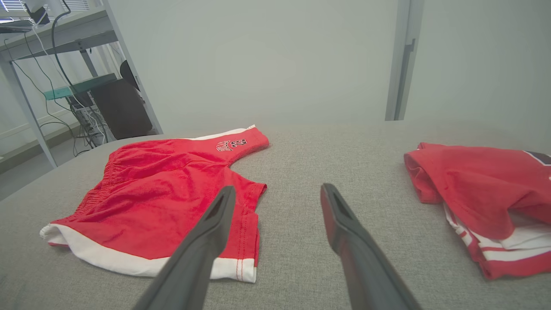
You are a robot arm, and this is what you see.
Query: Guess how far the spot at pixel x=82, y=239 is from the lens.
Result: Its depth is about 254 mm.
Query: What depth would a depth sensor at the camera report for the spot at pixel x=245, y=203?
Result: Looks like 279 mm.
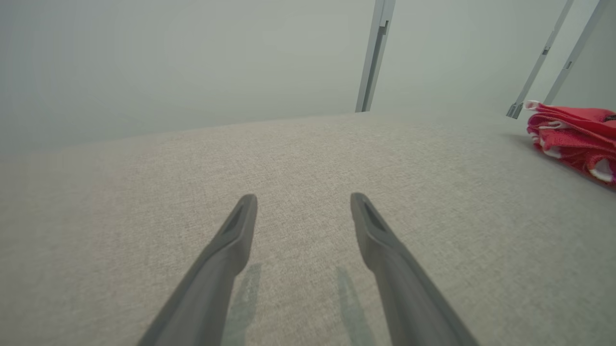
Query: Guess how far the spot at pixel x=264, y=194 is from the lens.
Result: Its depth is about 178 mm.
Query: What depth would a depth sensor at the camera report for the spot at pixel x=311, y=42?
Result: Looks like 597 mm.
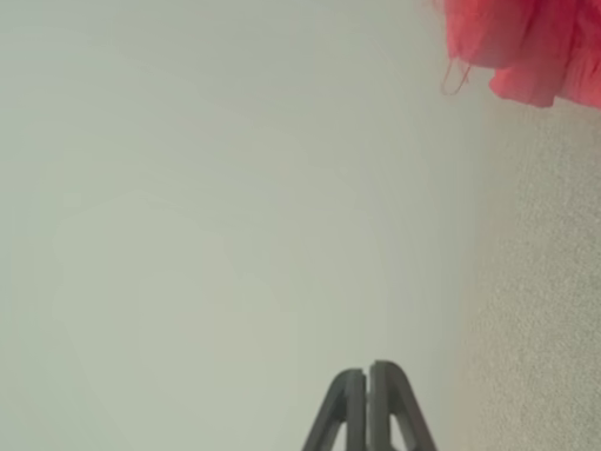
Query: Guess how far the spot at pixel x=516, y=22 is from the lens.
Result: Its depth is about 171 mm.
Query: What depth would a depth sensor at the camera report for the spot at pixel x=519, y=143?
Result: Looks like 342 mm.
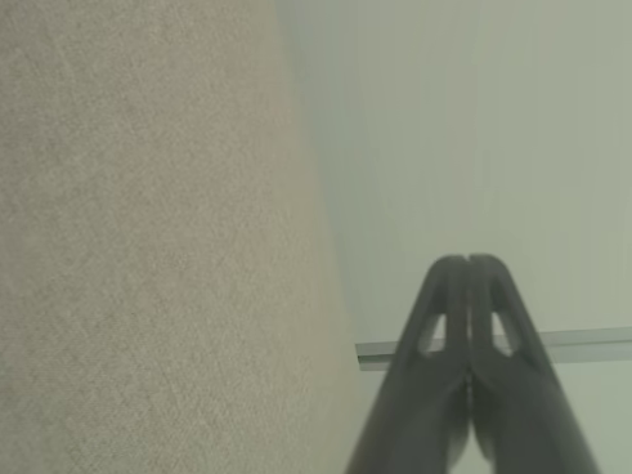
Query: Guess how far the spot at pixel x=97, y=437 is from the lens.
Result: Its depth is about 237 mm.
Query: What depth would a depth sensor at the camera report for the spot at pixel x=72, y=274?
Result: Looks like 230 mm.
